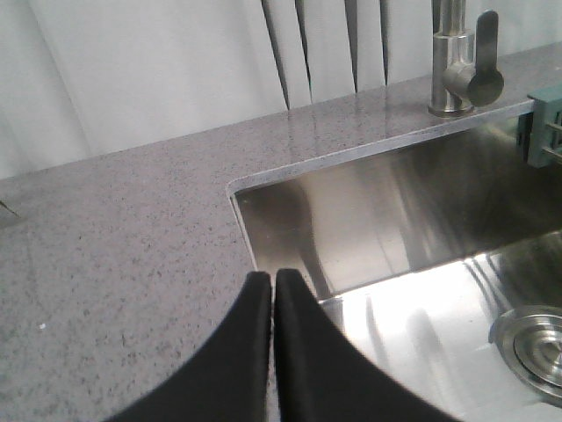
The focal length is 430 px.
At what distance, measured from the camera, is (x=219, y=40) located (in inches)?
21.99

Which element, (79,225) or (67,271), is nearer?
(67,271)

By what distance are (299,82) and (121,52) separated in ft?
0.77

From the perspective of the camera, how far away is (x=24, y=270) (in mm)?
377

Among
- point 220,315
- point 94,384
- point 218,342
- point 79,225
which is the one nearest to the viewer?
point 218,342

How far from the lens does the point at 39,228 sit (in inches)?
17.31

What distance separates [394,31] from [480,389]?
1.499 ft

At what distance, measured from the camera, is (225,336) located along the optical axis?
0.08 m

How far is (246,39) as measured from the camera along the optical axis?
1.853ft

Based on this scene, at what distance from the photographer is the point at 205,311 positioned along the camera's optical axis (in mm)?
300

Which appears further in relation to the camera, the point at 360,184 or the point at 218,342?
the point at 360,184

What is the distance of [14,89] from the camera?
1.713 ft

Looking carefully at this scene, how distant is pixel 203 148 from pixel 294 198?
0.478ft

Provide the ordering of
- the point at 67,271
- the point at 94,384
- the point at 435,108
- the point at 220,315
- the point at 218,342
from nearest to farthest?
1. the point at 218,342
2. the point at 94,384
3. the point at 220,315
4. the point at 67,271
5. the point at 435,108

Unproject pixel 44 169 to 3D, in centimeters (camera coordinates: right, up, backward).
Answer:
(-29.6, 3.1, -57.1)

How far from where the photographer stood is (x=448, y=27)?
0.48 metres

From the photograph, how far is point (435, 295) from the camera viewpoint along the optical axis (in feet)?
1.77

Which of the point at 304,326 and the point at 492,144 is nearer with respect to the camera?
the point at 304,326

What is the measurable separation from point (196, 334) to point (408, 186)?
33.3cm

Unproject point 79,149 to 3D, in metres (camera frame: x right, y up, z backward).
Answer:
(-0.252, 0.056, -0.574)

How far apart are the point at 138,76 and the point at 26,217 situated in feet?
0.71

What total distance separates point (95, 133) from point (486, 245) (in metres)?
0.54

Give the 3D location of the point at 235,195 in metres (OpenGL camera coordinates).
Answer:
(-0.038, -0.003, -0.465)
